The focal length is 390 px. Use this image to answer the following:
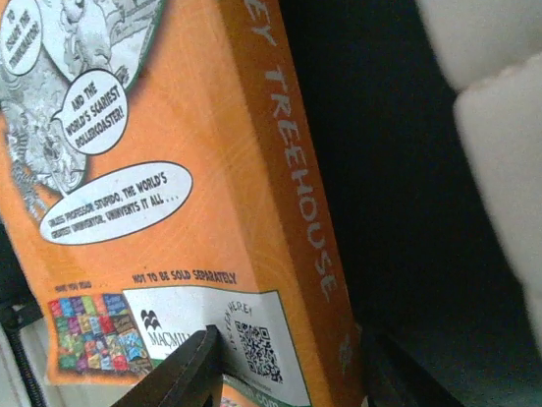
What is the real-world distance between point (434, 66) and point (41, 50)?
0.09m

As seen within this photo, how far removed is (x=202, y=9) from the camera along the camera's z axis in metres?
0.06

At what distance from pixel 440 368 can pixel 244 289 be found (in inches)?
2.20

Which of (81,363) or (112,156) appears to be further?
(81,363)

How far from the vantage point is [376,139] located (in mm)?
85

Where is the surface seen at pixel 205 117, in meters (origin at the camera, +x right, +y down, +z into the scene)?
(-0.012, -0.015, 0.070)

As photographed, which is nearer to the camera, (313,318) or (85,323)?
(313,318)

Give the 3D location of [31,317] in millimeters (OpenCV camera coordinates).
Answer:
(-96, 45, 155)

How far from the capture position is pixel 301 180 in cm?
7.1

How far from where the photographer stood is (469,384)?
0.09m

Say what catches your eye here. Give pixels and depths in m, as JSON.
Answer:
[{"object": "orange book", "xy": [170, 127], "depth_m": 0.076}]

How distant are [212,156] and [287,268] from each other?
24 millimetres

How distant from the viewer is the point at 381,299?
0.316ft

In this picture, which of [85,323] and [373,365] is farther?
[85,323]

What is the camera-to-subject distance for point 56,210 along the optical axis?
114mm

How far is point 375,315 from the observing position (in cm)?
9.9

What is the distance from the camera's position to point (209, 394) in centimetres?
6.8

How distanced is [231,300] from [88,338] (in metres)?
0.07
